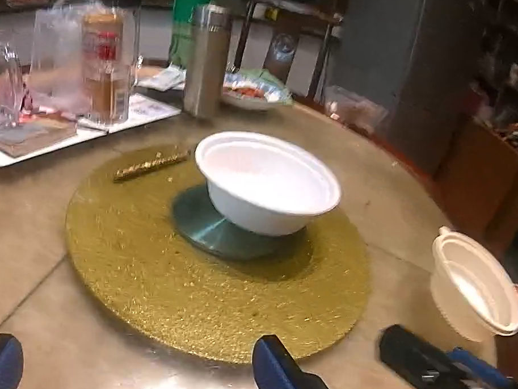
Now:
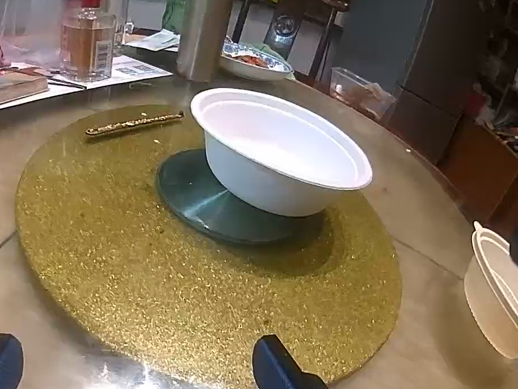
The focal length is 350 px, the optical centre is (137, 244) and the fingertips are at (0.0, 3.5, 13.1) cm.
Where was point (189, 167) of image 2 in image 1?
[196, 200]
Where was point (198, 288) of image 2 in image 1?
[204, 292]
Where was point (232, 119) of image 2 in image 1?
[228, 160]
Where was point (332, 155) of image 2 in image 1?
[308, 184]
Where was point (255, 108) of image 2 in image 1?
[247, 148]
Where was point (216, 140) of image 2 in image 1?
[213, 182]
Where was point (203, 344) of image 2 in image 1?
[209, 330]
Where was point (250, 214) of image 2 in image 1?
[244, 235]
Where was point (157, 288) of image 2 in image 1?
[175, 294]
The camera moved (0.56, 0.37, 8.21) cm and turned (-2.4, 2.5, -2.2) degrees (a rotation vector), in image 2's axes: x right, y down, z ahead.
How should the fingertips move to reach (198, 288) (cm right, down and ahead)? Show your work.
Same point in image 1: (204, 292)
Lens distortion: too large to triangulate
Depth ~ 19.8 cm
Right of the camera = (x - centre x) * depth / focal length = (198 - 137) * 19.8 / 350 = 3.5 cm
Down from the camera = (y - centre y) * depth / focal length = (288 - 244) * 19.8 / 350 = 2.5 cm
Offset = (right, down, depth) - fingertips = (3.5, 2.5, 19.8) - (0.0, 3.5, 13.1) = (3.5, -1.0, 6.7) cm
Between the fingers? no
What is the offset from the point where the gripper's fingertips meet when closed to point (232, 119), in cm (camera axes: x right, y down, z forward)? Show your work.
Same point in image 1: (228, 160)
Lens distortion: too large to triangulate
Depth ~ 27.7 cm
Right of the camera ~ 8.1 cm
Down from the camera ~ -10.6 cm
Offset = (right, down, depth) - fingertips = (8.1, -10.6, 27.7) - (0.0, 3.5, 13.1) = (8.1, -14.1, 14.6) cm
Between the fingers? no
